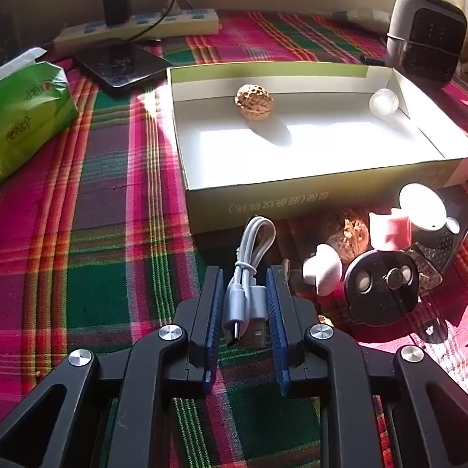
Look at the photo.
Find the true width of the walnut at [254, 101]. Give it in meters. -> 0.026m.
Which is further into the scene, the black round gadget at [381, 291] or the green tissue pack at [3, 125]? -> The green tissue pack.
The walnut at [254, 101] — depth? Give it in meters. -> 0.225m.
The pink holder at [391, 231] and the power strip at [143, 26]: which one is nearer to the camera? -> The pink holder.
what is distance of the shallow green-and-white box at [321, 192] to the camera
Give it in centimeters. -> 16.4cm.
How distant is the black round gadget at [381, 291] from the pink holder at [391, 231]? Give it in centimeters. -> 3.1cm.
